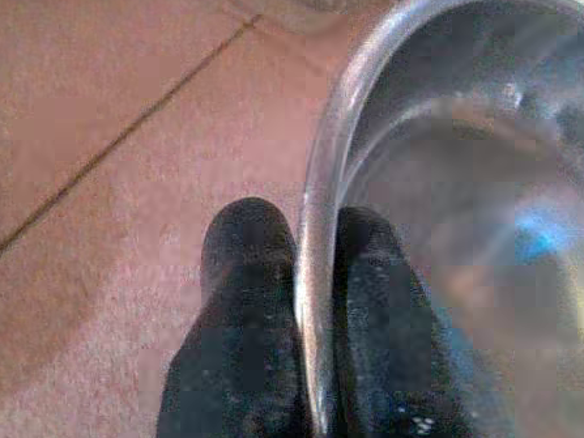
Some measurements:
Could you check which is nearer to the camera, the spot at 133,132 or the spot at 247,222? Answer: the spot at 247,222
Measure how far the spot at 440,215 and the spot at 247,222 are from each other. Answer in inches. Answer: approx. 3.0 in
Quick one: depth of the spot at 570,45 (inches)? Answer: approx. 5.5 in
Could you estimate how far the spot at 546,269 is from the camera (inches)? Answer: approx. 6.5 in
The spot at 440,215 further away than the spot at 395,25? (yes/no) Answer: yes
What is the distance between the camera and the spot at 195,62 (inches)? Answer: approx. 7.0 in
